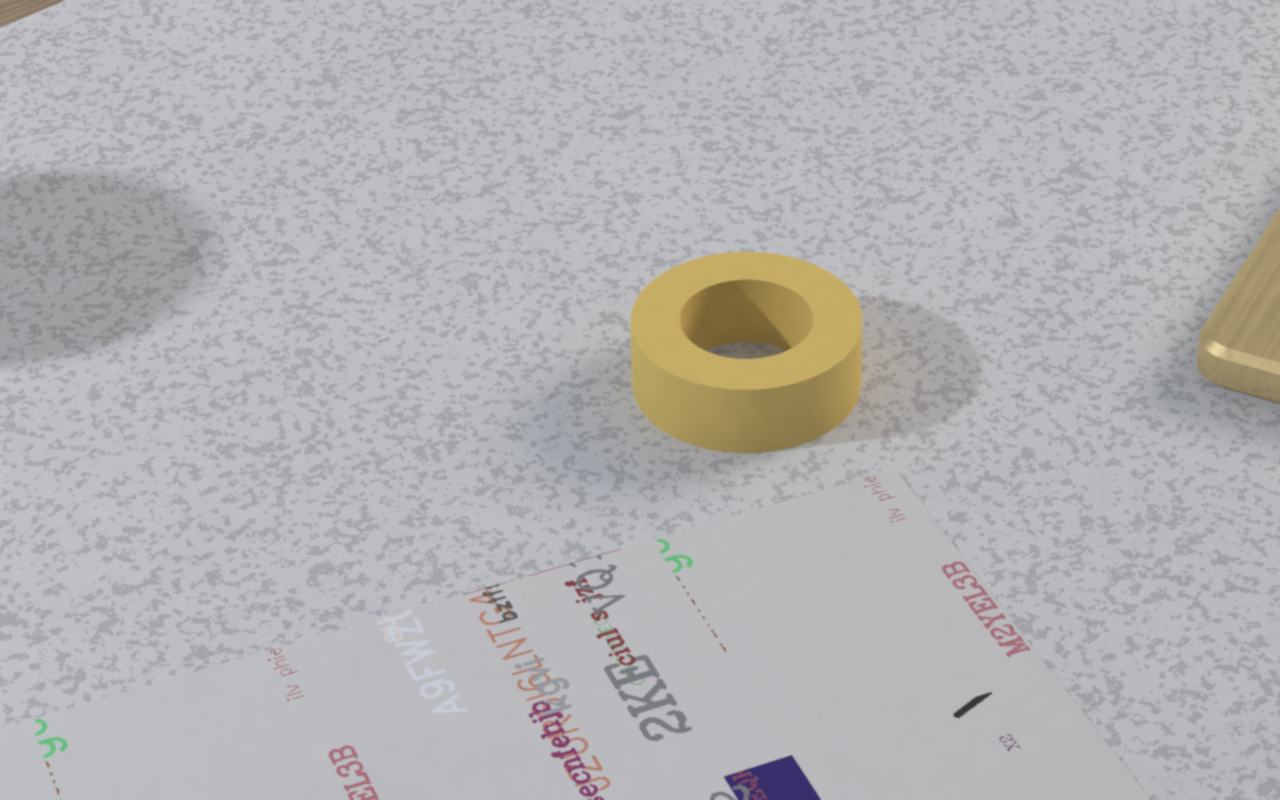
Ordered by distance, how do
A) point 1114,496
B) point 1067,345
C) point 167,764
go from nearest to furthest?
point 167,764 < point 1114,496 < point 1067,345

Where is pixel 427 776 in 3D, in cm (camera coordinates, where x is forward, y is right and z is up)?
(64.7, -4.4, -7.9)

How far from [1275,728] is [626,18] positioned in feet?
1.067

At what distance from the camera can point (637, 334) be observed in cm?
73.6

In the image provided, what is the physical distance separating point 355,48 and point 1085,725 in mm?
330

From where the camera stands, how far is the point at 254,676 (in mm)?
673

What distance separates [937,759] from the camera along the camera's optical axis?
2.125 ft

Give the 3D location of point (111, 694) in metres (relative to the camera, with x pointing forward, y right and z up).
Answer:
(0.670, -0.114, -0.064)

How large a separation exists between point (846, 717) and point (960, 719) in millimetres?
24

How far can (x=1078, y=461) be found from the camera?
72.5 cm

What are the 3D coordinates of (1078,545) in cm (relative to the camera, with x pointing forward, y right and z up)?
(70.1, 9.9, -3.3)

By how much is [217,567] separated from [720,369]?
12.5 cm

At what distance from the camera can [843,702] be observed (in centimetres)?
66.2

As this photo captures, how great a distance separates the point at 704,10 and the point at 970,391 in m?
0.191

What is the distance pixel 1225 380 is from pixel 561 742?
19.5 cm

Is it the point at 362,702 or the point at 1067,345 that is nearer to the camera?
the point at 362,702

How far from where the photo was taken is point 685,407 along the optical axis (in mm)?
727

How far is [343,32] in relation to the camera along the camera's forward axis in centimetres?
88.5

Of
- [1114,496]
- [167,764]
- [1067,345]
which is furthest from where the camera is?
[1067,345]

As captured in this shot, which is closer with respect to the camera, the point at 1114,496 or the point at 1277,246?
the point at 1114,496

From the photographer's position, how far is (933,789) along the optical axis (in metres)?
0.641

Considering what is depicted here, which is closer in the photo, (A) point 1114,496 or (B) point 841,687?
(B) point 841,687

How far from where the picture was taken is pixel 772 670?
2.200 feet
